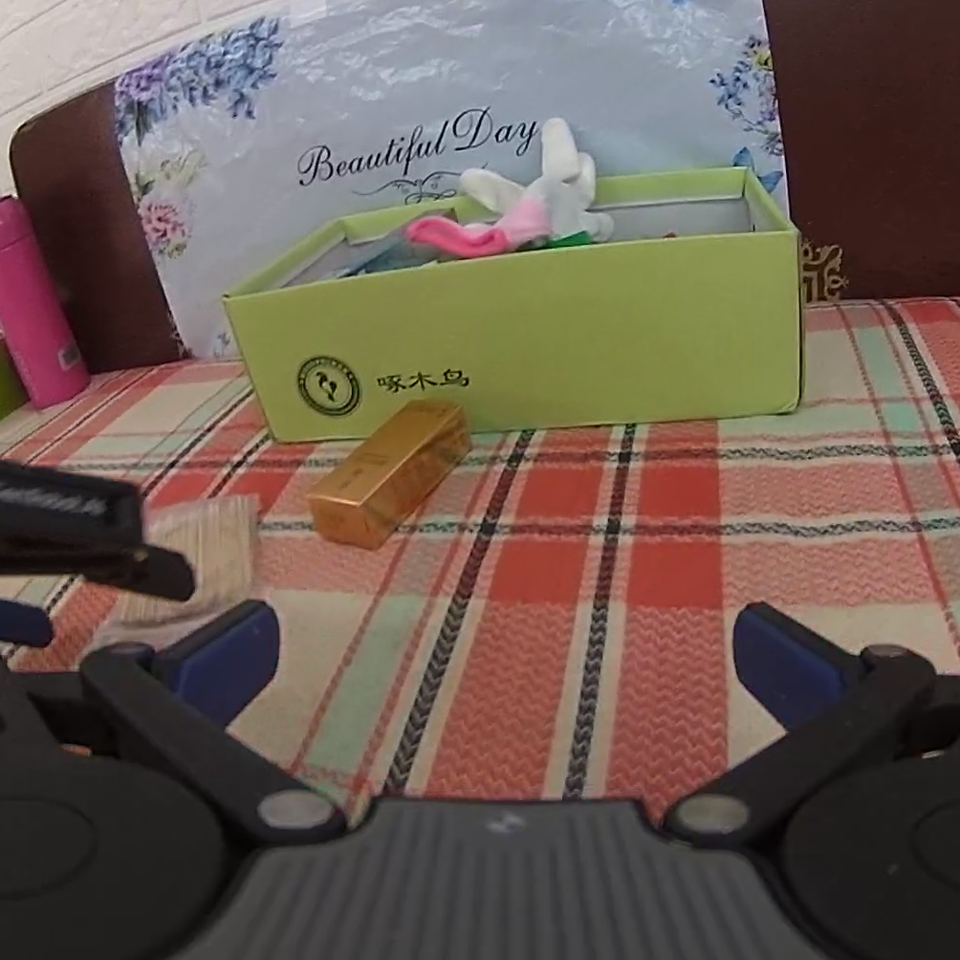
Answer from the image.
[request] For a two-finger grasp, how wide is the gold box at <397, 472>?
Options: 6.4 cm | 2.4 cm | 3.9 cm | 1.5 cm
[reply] 3.9 cm
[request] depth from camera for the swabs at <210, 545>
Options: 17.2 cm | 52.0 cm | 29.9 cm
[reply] 29.9 cm
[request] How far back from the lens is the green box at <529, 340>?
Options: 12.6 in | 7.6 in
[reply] 12.6 in
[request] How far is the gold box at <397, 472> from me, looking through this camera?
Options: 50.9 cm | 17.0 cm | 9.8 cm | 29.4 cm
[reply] 29.4 cm
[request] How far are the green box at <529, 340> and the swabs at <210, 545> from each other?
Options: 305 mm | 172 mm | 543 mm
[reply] 172 mm
